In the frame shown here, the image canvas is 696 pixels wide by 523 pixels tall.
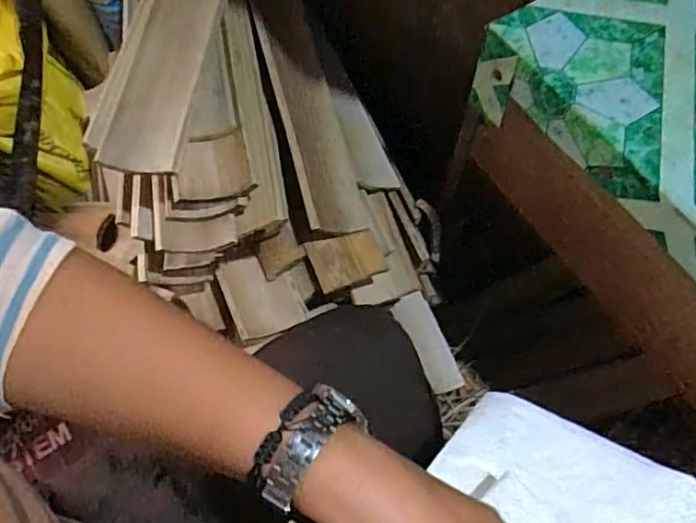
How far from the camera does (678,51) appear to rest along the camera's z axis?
1.465ft

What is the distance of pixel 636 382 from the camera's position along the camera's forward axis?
829 mm

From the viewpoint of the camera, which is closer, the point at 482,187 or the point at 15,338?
the point at 15,338

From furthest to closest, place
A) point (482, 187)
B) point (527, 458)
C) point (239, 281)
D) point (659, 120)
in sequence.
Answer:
point (482, 187) → point (239, 281) → point (527, 458) → point (659, 120)

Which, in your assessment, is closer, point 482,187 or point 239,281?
point 239,281

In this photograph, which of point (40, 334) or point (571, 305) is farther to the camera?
point (571, 305)

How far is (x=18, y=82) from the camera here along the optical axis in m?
0.808

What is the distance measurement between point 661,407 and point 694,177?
1.754 ft

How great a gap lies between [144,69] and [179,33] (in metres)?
0.043

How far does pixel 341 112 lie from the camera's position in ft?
2.144

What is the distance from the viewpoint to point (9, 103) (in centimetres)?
83.1

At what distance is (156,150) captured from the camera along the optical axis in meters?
0.473

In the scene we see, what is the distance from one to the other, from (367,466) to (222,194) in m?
0.322

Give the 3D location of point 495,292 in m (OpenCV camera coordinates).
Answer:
(0.193, 0.040, 0.777)

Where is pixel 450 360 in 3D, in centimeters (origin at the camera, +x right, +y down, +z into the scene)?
(12.1, 11.6, 69.9)

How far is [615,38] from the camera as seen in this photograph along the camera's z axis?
0.449 meters

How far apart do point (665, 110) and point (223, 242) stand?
0.359 meters

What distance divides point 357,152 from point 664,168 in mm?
329

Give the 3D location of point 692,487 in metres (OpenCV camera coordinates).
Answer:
(0.256, 0.168, 0.441)

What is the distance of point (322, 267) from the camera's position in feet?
1.921

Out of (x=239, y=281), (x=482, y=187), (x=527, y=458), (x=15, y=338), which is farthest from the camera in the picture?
(x=482, y=187)

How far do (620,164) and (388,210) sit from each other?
28.5 centimetres

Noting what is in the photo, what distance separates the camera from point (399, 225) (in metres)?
0.660
